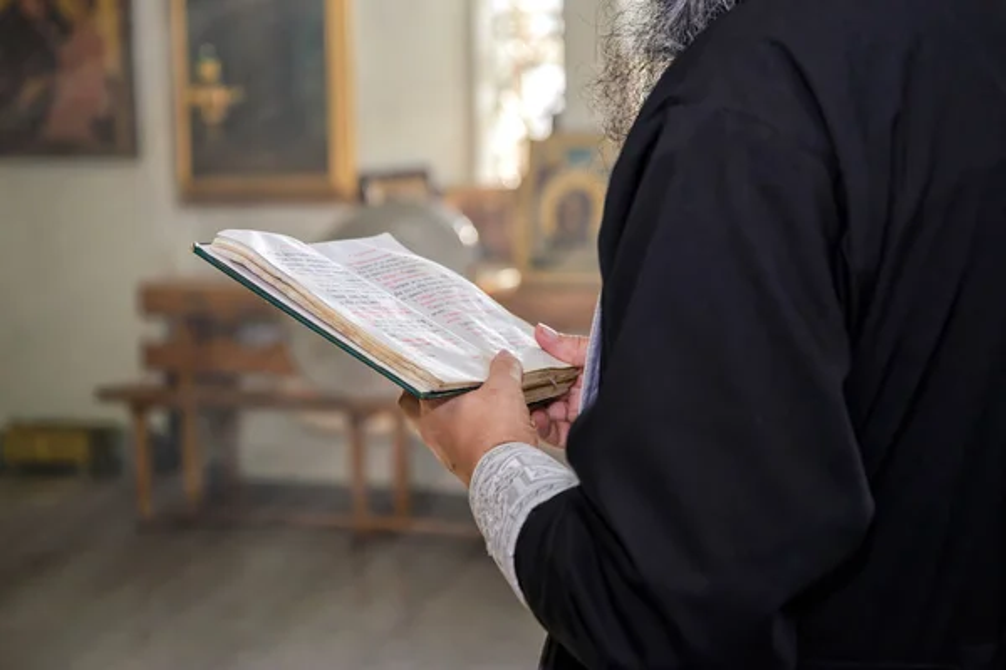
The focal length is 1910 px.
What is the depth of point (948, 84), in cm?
162.3
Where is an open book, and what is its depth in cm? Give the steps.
Position in the image: (389, 310)
Endpoints: (195, 247), (570, 381)
Span in pixels = √((570 - 195)² + (381 - 247)²) = 398 px
Physical span ≈ 38.7 cm
Depth = focal length · physical span / span in pixels = 1910 · 38.7 / 398 = 185.7 cm
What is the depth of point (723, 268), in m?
1.588
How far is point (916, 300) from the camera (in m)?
1.630
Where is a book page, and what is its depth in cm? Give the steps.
Position in the image: (368, 305)
Endpoints: (223, 231), (482, 376)
Span in pixels = √((482 - 223)² + (376 - 231)²) = 297 px
Physical span ≈ 28.4 cm
Depth = focal length · physical span / span in pixels = 1910 · 28.4 / 297 = 182.6 cm
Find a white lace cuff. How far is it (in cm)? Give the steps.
Position in the image: (513, 498)
Endpoints: (500, 570), (528, 444)
Span in pixels = √((528 - 500)² + (570 - 444)²) = 129 px
Physical span ≈ 11.6 cm
Depth = focal length · physical span / span in pixels = 1910 · 11.6 / 129 = 171.8 cm
